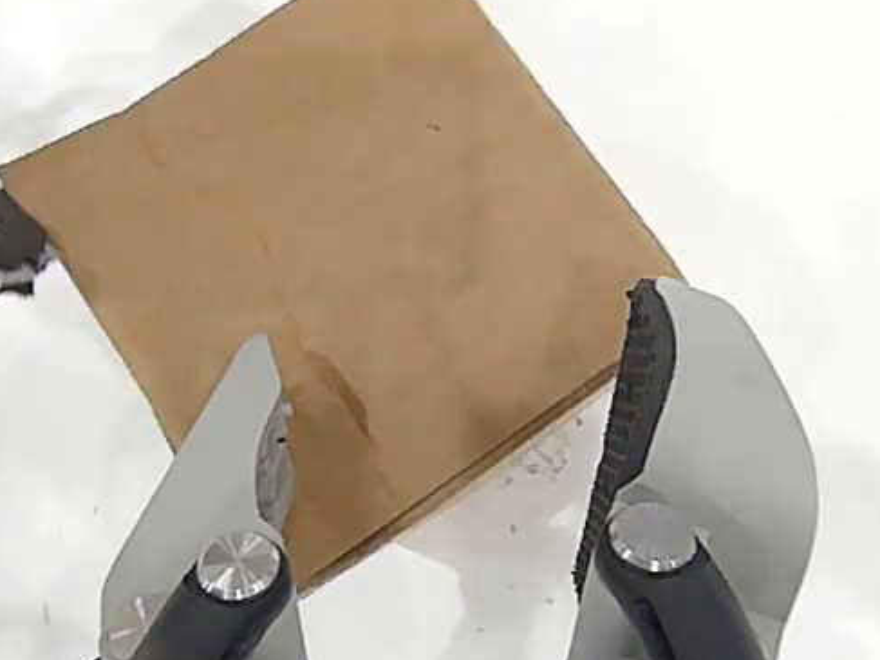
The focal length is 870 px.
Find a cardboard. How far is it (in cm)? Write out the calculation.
Pixel: (364, 188)
Edges: (143, 389), (557, 113)
Apparent span = sqrt((557 - 143)**2 + (389 - 113)**2) = 498 px
True span ~ 7.3 cm
Depth = focal length * true span / apparent span = 870 * 7.3 / 498 = 12.8 cm
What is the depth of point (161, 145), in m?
0.135
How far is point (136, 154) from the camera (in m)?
0.136
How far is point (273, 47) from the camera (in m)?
0.135
